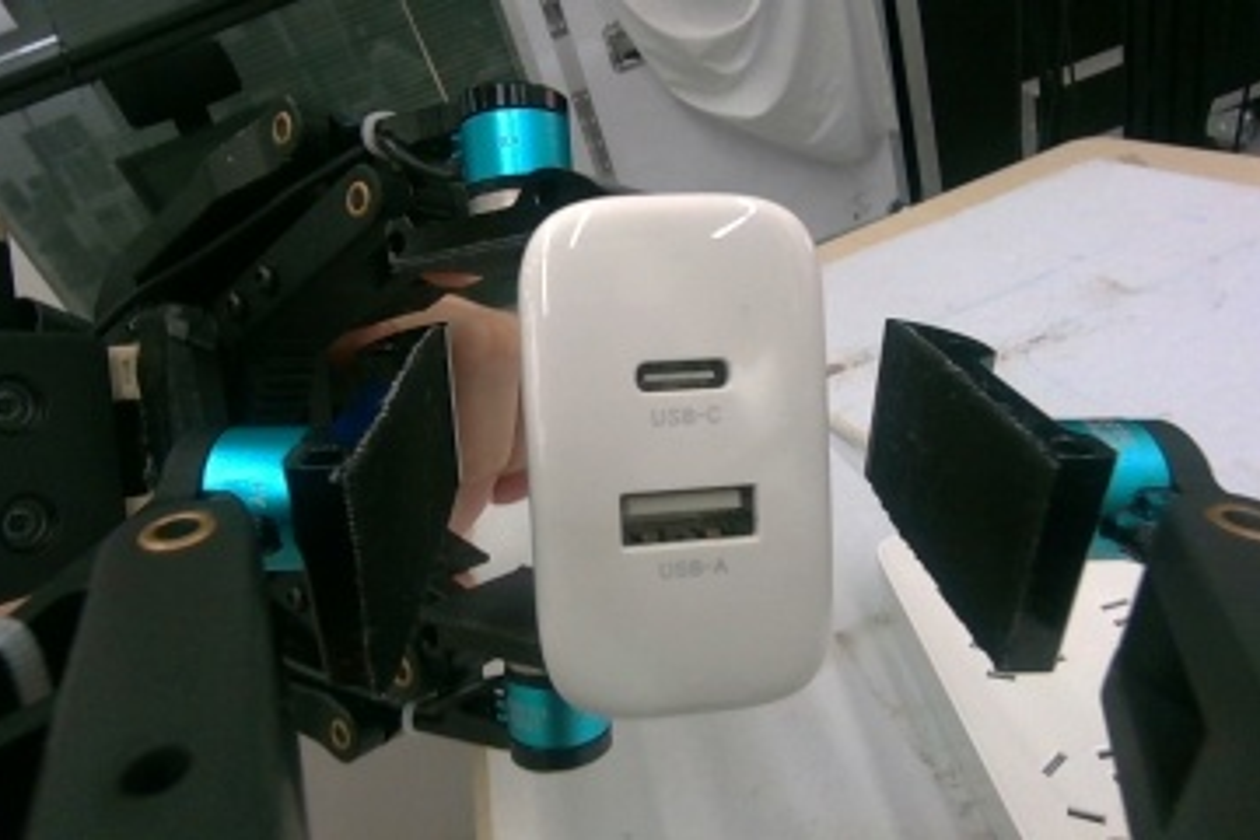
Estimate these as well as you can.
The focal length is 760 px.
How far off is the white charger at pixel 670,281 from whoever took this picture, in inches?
2.7 in
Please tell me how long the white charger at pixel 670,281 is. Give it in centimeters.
4.8 cm
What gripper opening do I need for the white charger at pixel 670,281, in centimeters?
2.8 cm
